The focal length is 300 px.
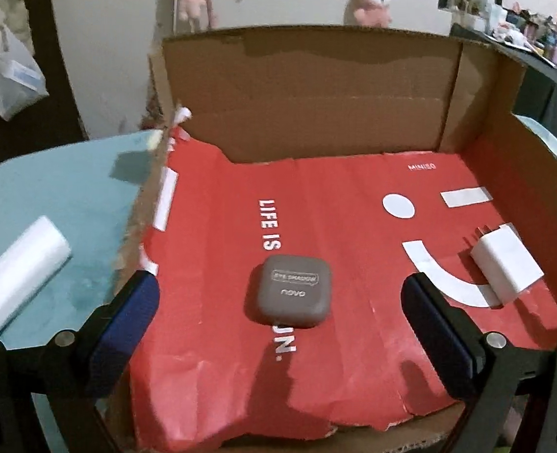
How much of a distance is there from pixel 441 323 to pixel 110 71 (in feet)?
4.986

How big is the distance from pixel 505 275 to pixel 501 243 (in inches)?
1.22

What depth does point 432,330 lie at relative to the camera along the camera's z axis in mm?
85

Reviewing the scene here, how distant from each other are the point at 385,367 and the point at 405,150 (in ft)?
0.779

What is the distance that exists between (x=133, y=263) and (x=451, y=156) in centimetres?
34.4

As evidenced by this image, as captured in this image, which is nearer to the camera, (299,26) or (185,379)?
(185,379)

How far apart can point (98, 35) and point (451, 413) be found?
60.99 inches

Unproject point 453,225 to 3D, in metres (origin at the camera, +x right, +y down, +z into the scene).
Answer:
(0.162, 0.003, 0.249)

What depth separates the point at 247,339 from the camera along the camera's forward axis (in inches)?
7.31

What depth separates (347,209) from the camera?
0.260 m

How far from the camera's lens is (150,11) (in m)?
0.935

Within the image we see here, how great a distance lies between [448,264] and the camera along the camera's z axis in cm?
21.9

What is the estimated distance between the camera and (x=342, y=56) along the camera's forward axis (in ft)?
0.754

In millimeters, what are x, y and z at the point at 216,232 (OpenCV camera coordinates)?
(-47, 5, 231)

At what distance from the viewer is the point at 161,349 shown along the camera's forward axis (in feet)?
0.511

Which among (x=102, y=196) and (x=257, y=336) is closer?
(x=257, y=336)

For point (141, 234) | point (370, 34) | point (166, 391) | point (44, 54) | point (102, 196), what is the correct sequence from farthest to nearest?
point (44, 54), point (102, 196), point (370, 34), point (141, 234), point (166, 391)

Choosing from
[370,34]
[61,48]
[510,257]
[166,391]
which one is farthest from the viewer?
[61,48]

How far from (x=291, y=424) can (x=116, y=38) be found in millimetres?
1448

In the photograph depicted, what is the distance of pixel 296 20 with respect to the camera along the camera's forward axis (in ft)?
3.378

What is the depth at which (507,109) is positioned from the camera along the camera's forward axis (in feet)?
0.817

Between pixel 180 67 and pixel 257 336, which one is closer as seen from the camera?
pixel 257 336

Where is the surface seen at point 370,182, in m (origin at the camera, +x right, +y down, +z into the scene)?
(0.090, -0.041, 0.285)
